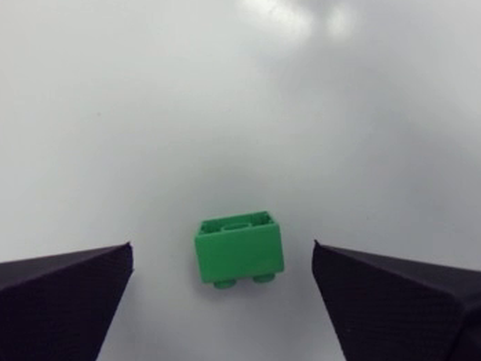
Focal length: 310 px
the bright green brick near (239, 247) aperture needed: 0.034 m
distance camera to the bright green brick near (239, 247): 0.121 m
